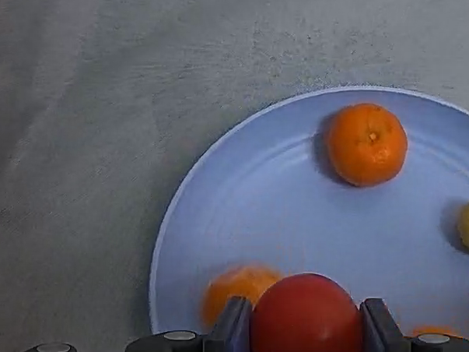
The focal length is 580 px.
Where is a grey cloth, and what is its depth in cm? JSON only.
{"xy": [403, 18], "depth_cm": 33.8}
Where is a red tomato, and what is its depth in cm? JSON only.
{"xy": [305, 330], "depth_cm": 13.2}
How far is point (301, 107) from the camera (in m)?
0.275
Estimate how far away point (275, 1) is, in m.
0.335
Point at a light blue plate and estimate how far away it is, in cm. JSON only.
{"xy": [248, 196], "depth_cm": 26.7}
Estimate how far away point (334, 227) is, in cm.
26.9
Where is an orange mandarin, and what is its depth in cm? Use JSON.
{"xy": [365, 143], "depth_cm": 26.3}
